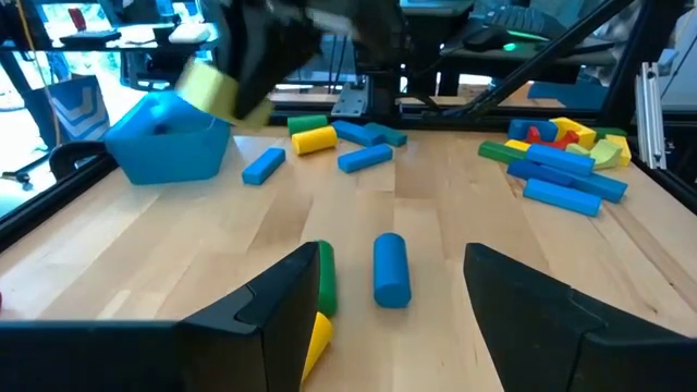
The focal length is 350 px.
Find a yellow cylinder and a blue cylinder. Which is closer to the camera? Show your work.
Yellow cylinder: at (318, 139), depth ≈ 51.2 cm
Blue cylinder: at (390, 284), depth ≈ 26.7 cm
Depths: 26.7 < 51.2
Closer to the camera: blue cylinder
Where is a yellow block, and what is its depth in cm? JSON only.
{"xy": [618, 139], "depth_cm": 49.6}
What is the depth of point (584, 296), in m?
0.07
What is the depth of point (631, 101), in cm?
51.4
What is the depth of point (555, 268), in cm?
31.7
